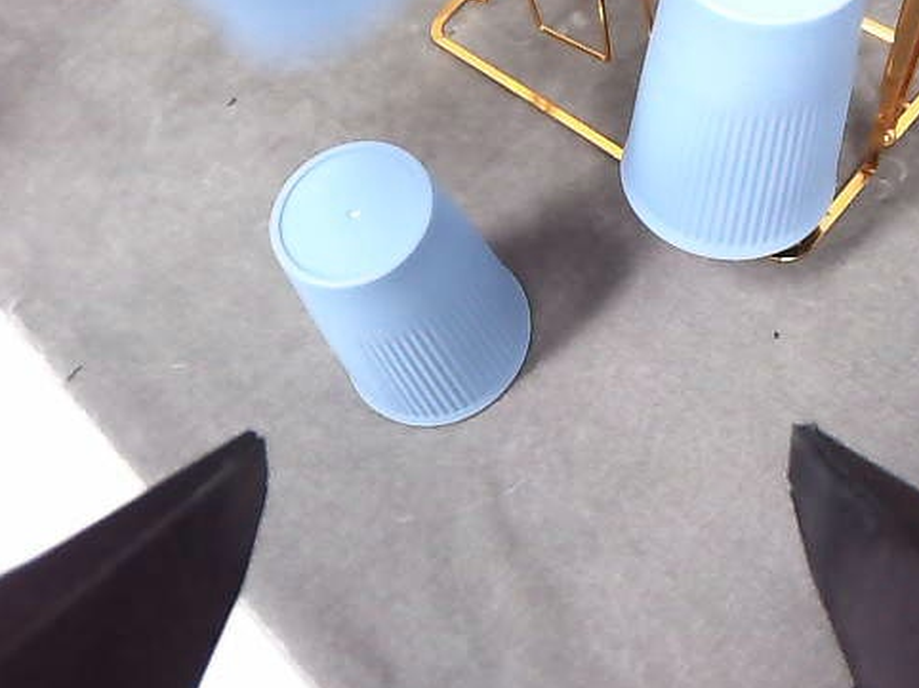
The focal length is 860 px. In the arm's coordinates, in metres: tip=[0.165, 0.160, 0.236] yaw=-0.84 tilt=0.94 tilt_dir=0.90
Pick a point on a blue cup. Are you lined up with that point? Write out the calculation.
Blue cup: at (418, 309)
Spot straight below the gripper: (660, 654)
Error right in the image ≈ -0.066 m
Error up in the image ≈ 0.096 m
Image right, in the arm's axes = (cos(yaw), sin(yaw)) = (cos(-0.84), sin(-0.84)) = (0.667, -0.745)
Image up, in the arm's axes = (-sin(yaw), cos(yaw)) = (0.745, 0.667)
Move = error right × image right + error up × image up = -0.066 × (0.667, -0.745) + 0.096 × (0.745, 0.667) = (0.027, 0.113) m
New position = tip + move = (0.165, 0.160) + (0.027, 0.113) = (0.192, 0.273) m
Distance to move = √(0.027² + 0.113²) = 0.116 m
Lined up (within 0.02 m)? 0.116 ≥ 0.02, so no
